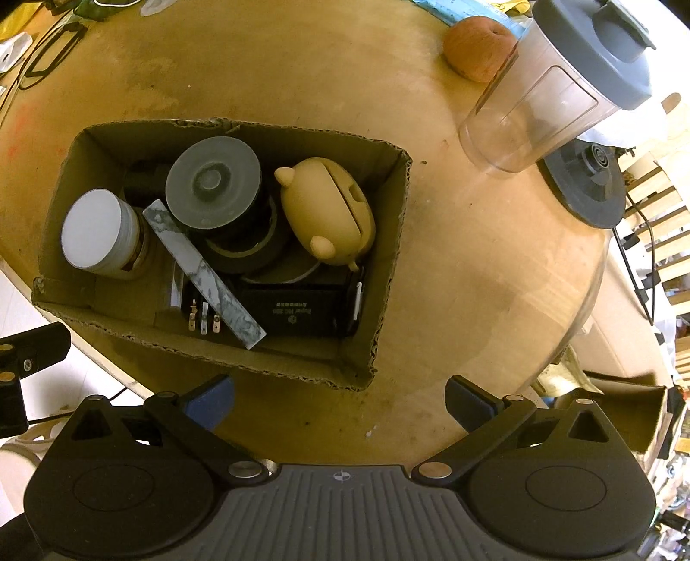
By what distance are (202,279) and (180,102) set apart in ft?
0.62

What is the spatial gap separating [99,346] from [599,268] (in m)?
0.49

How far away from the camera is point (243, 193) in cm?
16.3

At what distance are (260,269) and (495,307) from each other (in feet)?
0.61

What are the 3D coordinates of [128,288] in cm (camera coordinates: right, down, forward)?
(-16.6, -0.9, 21.4)

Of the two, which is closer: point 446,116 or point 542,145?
point 542,145

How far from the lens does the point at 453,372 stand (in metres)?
0.24

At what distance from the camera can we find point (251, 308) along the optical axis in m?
0.20

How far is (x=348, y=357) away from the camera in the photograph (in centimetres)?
19.6

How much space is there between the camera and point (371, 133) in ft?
0.81

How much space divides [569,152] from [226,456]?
0.37m

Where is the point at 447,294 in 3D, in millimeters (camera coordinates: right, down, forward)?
(83, -4, 243)

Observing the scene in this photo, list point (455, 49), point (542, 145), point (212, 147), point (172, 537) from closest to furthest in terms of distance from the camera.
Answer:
point (172, 537) → point (212, 147) → point (542, 145) → point (455, 49)

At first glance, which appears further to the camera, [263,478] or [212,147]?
[212,147]

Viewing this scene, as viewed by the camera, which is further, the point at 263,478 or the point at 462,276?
the point at 462,276

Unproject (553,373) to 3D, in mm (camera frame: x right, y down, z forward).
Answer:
(339, 117, 425)

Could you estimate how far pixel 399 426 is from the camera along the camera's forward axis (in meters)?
0.23

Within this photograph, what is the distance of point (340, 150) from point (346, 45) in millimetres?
185

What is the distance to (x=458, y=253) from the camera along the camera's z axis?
0.25 m

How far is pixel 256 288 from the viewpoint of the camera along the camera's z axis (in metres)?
0.20

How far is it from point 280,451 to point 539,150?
0.30m

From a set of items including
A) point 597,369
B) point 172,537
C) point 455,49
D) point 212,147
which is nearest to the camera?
point 172,537

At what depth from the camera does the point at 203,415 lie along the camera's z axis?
3.84 inches
